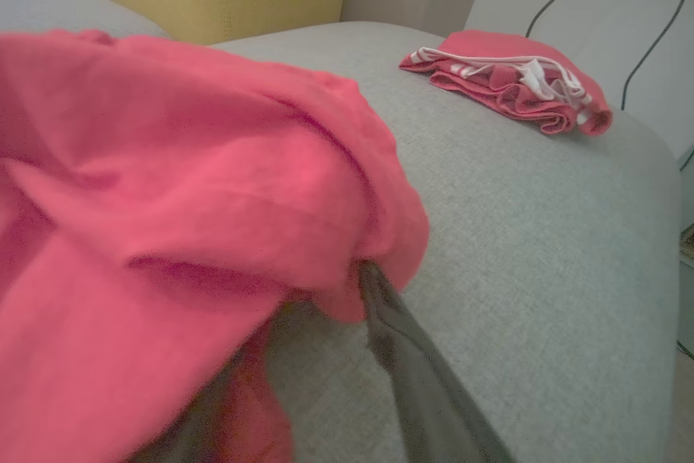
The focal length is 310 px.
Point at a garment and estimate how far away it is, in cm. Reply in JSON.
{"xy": [502, 68], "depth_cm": 26.9}
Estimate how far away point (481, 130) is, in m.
0.25
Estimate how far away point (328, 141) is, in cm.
8.5
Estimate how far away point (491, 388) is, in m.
0.12
